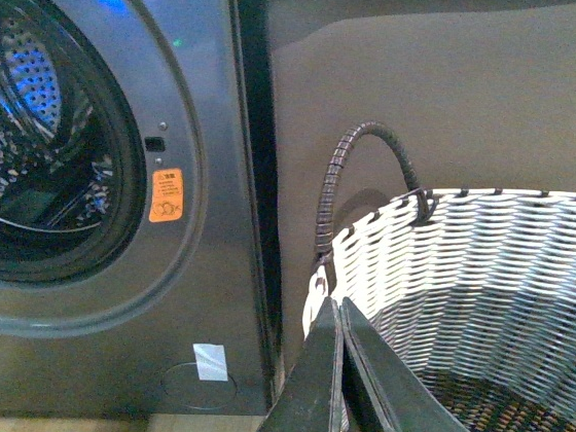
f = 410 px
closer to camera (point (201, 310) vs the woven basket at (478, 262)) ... woven basket at (478, 262)
